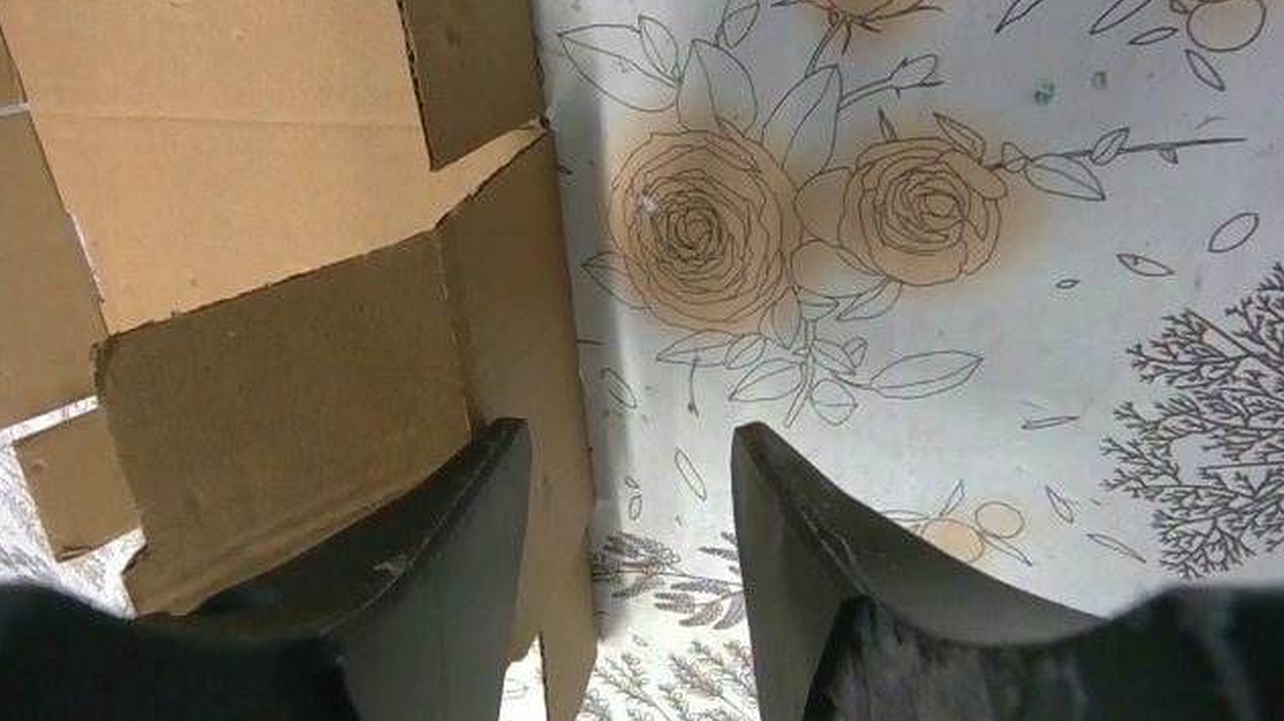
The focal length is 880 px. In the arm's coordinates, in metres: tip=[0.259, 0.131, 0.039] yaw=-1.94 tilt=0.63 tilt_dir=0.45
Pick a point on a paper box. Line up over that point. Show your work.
Paper box: pixel (240, 3)
Where the gripper would land: (715, 346)
Error right in the image ≈ -0.118 m
Error up in the image ≈ 0.062 m
Image right, in the arm's axes = (cos(yaw), sin(yaw)) = (cos(-1.94), sin(-1.94)) = (-0.361, -0.933)
Image up, in the arm's axes = (-sin(yaw), cos(yaw)) = (0.933, -0.361)
Move = error right × image right + error up × image up = -0.118 × (-0.361, -0.933) + 0.062 × (0.933, -0.361) = (0.100, 0.088) m
Goal = tip + move = (0.259, 0.131) + (0.100, 0.088) = (0.359, 0.219) m
Distance to move = √(0.100² + 0.088²) = 0.133 m
Already lined up (within 0.02 m)? 0.133 ≥ 0.02, so no
